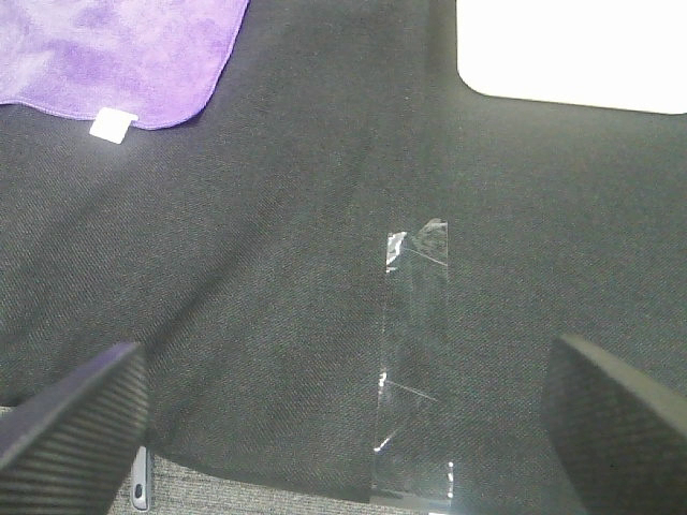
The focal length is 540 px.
How about the tag near (111, 123), does it exceed 50mm across? True or false?
Answer:
False.
Compute the depth of the towel in camera coordinates.
Answer:
490mm.
